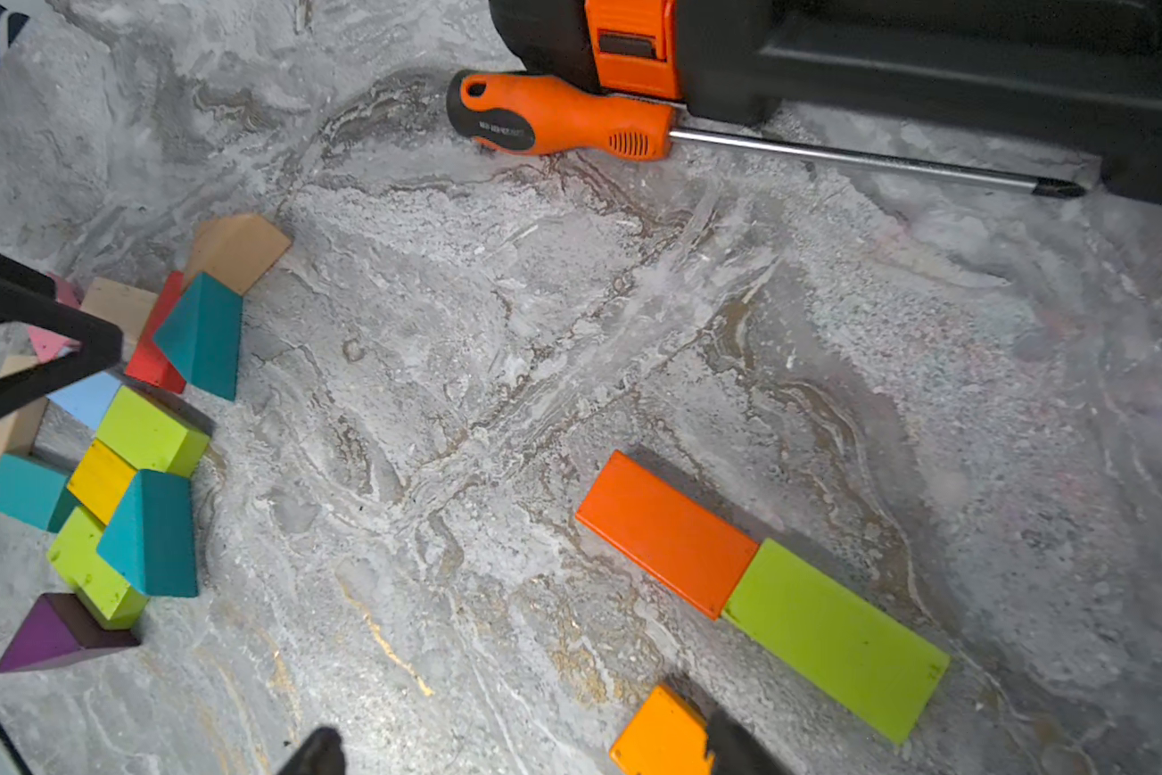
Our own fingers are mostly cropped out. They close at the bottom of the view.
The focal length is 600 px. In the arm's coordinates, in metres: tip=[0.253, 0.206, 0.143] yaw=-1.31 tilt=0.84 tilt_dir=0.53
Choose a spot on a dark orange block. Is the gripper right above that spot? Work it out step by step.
Dark orange block: at (691, 550)
Going straight down, the gripper lands at: (640, 698)
Error right in the image ~ 0.023 m
Error up in the image ~ 0.046 m
Image right, in the arm's axes = (cos(yaw), sin(yaw)) = (cos(-1.31), sin(-1.31)) = (0.258, -0.966)
Image up, in the arm's axes = (-sin(yaw), cos(yaw)) = (0.966, 0.258)
Move = error right * image right + error up * image up = 0.023 * (0.258, -0.966) + 0.046 * (0.966, 0.258) = (0.050, -0.010) m
New position = tip + move = (0.253, 0.206) + (0.050, -0.010) = (0.303, 0.196) m
Length of the move = sqrt(0.050**2 + (-0.010)**2) = 0.051 m
Lined up (within 0.02 m)? 0.051 >= 0.02, so no
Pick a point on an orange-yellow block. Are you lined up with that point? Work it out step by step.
Orange-yellow block: at (661, 754)
Going straight down, the gripper lands at: (640, 698)
Error right in the image ~ 0.008 m
Error up in the image ~ -0.016 m
Image right, in the arm's axes = (cos(yaw), sin(yaw)) = (cos(-1.31), sin(-1.31)) = (0.258, -0.966)
Image up, in the arm's axes = (-sin(yaw), cos(yaw)) = (0.966, 0.258)
Move = error right * image right + error up * image up = 0.008 * (0.258, -0.966) + (-0.016) * (0.966, 0.258) = (-0.013, -0.012) m
New position = tip + move = (0.253, 0.206) + (-0.013, -0.012) = (0.240, 0.194) m
Length of the move = sqrt((-0.013)**2 + (-0.012)**2) = 0.018 m
Lined up (within 0.02 m)? 0.018 < 0.02, so yes
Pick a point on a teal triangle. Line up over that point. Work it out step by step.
Teal triangle: at (150, 531)
Going straight down, the gripper lands at: (640, 698)
Error right in the image ~ -0.221 m
Error up in the image ~ 0.062 m
Image right, in the arm's axes = (cos(yaw), sin(yaw)) = (cos(-1.31), sin(-1.31)) = (0.258, -0.966)
Image up, in the arm's axes = (-sin(yaw), cos(yaw)) = (0.966, 0.258)
Move = error right * image right + error up * image up = -0.221 * (0.258, -0.966) + 0.062 * (0.966, 0.258) = (0.003, 0.229) m
New position = tip + move = (0.253, 0.206) + (0.003, 0.229) = (0.256, 0.435) m
Length of the move = sqrt(0.003**2 + 0.229**2) = 0.229 m
Lined up before moving (within 0.02 m)? 0.229 >= 0.02, so no
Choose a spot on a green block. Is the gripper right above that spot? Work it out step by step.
Green block: at (857, 654)
Going straight down, the gripper lands at: (640, 698)
Error right in the image ~ 0.071 m
Error up in the image ~ 0.014 m
Image right, in the arm's axes = (cos(yaw), sin(yaw)) = (cos(-1.31), sin(-1.31)) = (0.258, -0.966)
Image up, in the arm's axes = (-sin(yaw), cos(yaw)) = (0.966, 0.258)
Move = error right * image right + error up * image up = 0.071 * (0.258, -0.966) + 0.014 * (0.966, 0.258) = (0.032, -0.065) m
New position = tip + move = (0.253, 0.206) + (0.032, -0.065) = (0.285, 0.141) m
Length of the move = sqrt(0.032**2 + (-0.065)**2) = 0.072 m
Lined up (within 0.02 m)? 0.072 >= 0.02, so no
